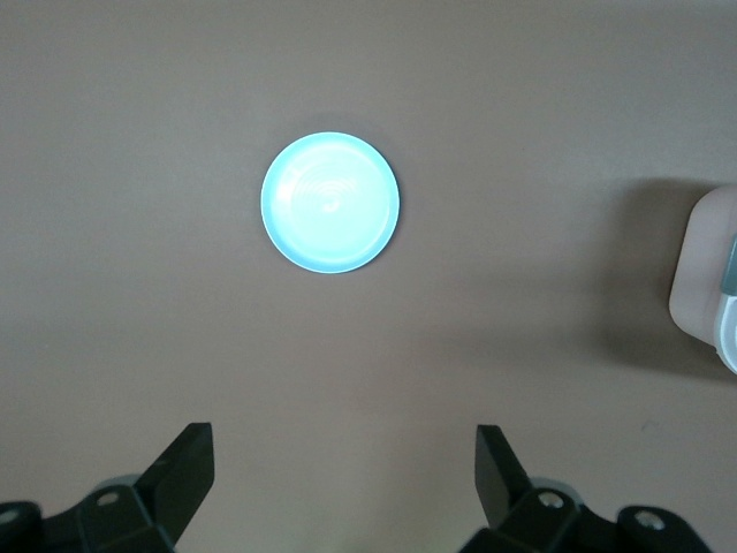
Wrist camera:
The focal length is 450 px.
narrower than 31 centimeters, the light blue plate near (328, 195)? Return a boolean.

True

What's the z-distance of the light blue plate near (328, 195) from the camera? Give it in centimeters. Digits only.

60.1

